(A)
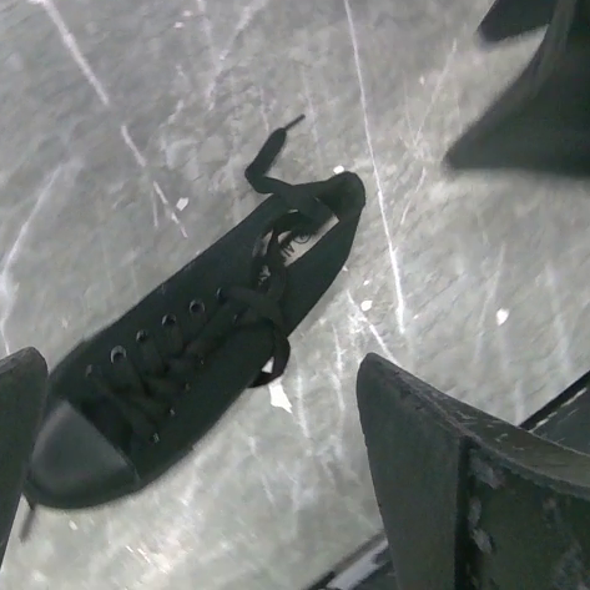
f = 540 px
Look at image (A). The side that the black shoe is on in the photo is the left.
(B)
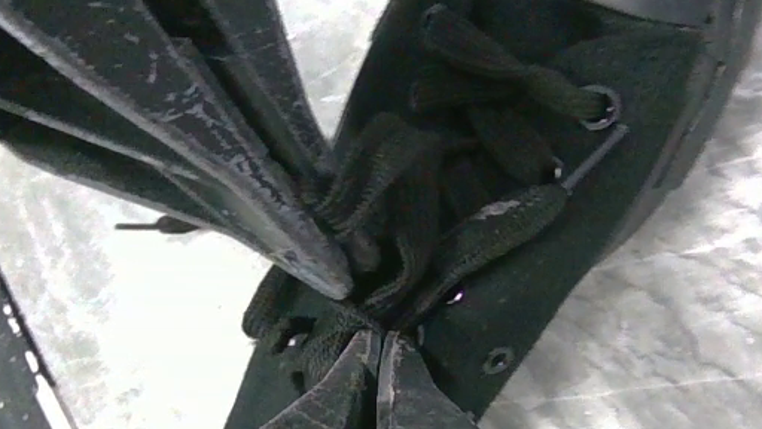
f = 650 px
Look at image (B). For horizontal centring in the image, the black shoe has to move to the left.
